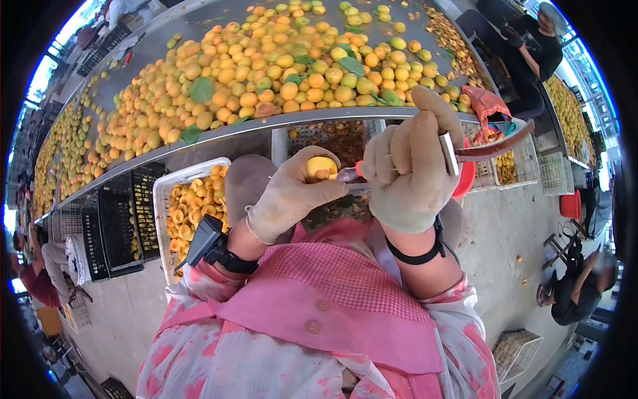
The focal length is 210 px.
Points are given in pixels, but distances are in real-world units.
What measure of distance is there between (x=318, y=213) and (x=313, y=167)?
58.6 centimetres

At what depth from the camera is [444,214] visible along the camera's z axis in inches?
13.87

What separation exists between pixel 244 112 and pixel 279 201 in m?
0.32

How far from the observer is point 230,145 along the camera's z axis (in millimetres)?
800

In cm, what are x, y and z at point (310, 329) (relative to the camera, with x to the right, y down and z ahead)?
(-0.7, 11.9, 18.2)

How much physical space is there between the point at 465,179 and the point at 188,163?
124.1cm

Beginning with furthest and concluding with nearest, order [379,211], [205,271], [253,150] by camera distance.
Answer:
[253,150], [205,271], [379,211]

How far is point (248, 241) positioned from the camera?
0.25 meters

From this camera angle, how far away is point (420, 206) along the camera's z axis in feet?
0.45

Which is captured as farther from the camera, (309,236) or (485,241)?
(485,241)

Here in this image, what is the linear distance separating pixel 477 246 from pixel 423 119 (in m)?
1.13

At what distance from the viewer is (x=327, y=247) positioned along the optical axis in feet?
1.05

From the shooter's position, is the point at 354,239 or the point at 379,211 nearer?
the point at 379,211

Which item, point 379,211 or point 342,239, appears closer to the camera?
point 379,211

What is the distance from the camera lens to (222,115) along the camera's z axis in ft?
1.40

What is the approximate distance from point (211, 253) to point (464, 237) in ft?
3.63

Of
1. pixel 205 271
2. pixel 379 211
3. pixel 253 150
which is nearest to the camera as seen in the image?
pixel 379 211

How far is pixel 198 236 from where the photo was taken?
8.73 inches

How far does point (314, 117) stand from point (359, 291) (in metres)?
0.35

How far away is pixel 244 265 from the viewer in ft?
0.86

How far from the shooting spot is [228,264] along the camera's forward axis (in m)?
0.25

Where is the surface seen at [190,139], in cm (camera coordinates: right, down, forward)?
(-30.8, -17.5, 40.2)

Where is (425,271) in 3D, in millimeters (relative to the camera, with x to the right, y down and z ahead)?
(145, 79, 238)
